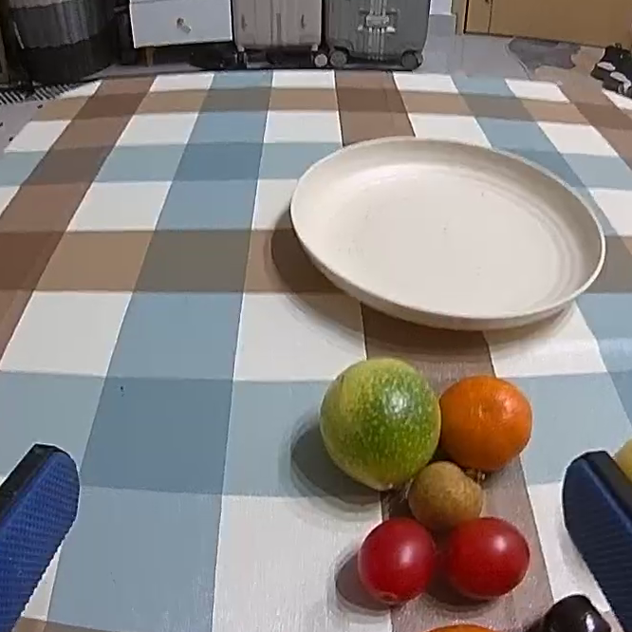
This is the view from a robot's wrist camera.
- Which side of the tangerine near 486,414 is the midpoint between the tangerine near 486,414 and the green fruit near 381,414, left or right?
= left
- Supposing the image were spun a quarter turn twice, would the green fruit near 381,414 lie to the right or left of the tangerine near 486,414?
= right
